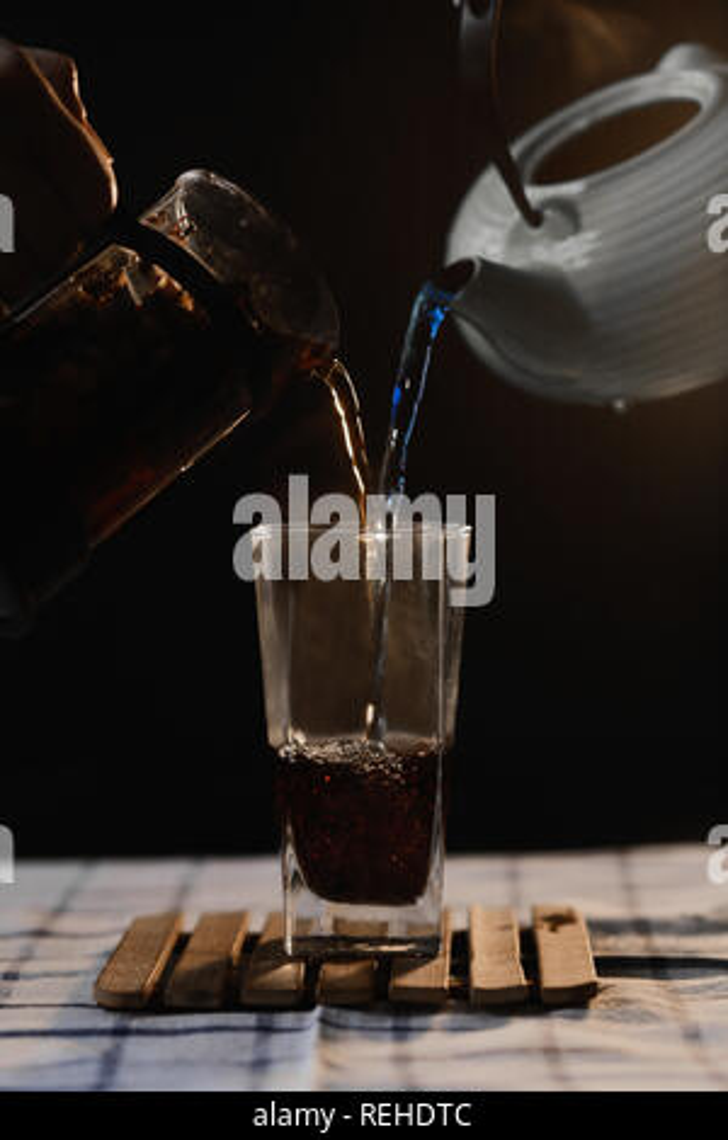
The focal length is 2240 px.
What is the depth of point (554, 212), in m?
0.782
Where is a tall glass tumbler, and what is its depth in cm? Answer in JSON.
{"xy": [360, 728], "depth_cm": 76.3}
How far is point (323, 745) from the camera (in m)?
0.758
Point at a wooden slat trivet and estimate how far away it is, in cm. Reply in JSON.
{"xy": [343, 978], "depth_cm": 72.3}
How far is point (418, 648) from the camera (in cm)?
75.6
